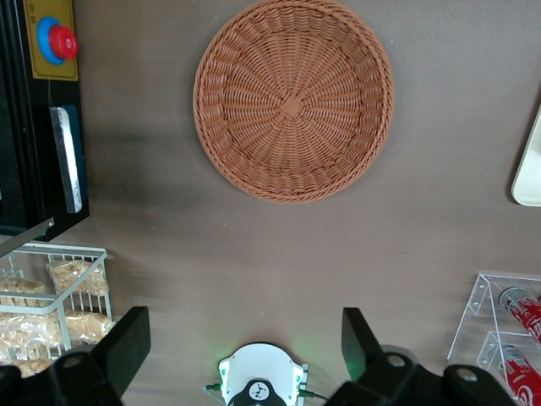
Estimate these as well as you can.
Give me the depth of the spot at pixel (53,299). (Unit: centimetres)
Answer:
51.1 centimetres
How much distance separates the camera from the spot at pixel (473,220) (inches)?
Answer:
23.3 inches
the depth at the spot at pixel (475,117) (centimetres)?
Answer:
52.6 centimetres
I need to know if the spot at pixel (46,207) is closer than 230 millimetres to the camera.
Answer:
No
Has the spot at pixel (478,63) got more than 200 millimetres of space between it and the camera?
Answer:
Yes
